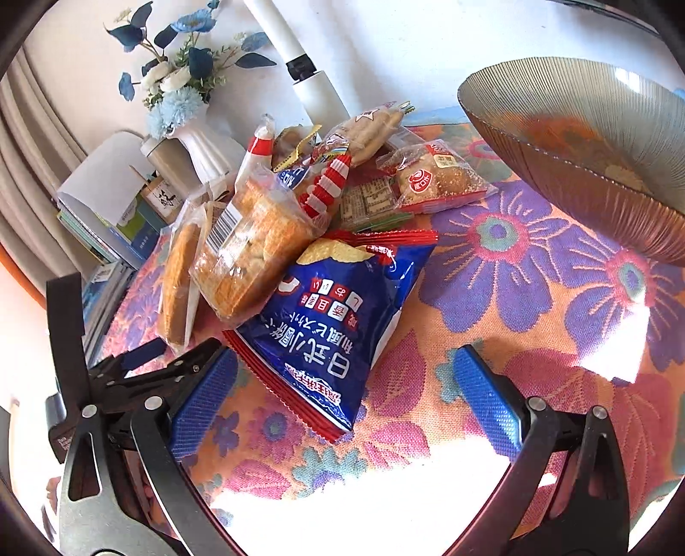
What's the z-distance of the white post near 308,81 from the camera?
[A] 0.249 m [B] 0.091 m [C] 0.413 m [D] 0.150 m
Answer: A
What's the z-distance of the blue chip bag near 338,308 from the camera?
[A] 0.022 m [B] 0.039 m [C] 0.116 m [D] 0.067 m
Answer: C
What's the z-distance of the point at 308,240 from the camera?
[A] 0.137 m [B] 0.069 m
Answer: A
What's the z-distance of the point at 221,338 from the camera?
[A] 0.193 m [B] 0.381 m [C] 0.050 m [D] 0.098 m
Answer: A
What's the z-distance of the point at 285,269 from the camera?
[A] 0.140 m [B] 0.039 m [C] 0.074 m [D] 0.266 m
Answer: A
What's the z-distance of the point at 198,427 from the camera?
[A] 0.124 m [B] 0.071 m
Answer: B
